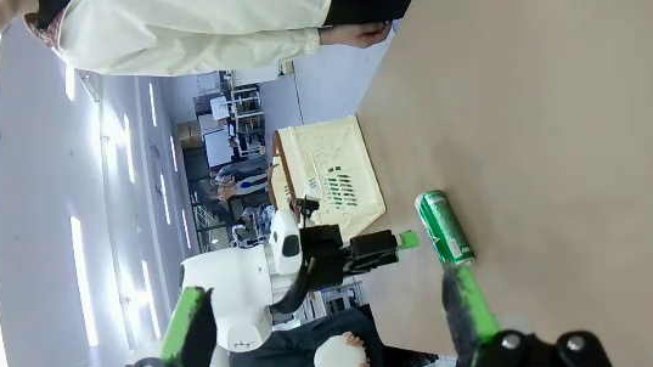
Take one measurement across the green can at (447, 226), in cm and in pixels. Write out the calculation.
Physical size ~ 5.2 cm
Opposite edges: (429, 235), (458, 222)
Apparent size = sqrt((458 - 429)**2 + (235 - 222)**2) = 32 px
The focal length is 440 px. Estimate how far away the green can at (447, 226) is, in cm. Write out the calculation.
Distance from the camera = focal length * physical size / apparent size = 440 * 5.2 / 32 = 71.5 cm
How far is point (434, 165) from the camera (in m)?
0.737
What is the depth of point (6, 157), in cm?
228.7
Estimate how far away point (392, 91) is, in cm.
83.6
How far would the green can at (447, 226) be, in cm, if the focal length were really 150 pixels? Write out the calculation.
Distance from the camera = focal length * physical size / apparent size = 150 * 5.2 / 32 = 24.4 cm
